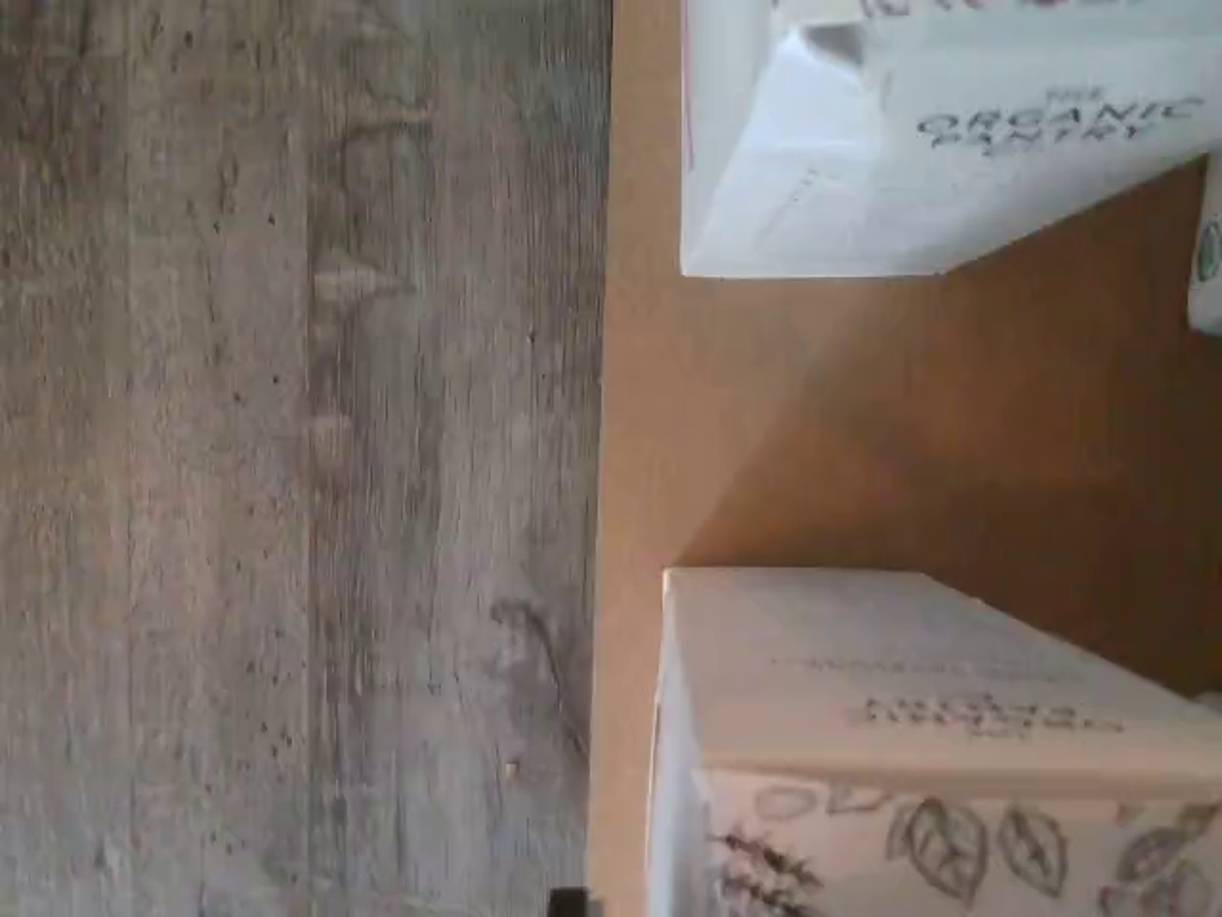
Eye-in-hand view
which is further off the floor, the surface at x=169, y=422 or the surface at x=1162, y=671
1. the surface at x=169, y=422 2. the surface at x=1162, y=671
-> 2. the surface at x=1162, y=671
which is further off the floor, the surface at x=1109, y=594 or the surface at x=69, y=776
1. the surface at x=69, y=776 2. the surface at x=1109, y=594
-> 2. the surface at x=1109, y=594
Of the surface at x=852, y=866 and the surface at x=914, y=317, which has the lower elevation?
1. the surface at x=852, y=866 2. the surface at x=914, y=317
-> 2. the surface at x=914, y=317
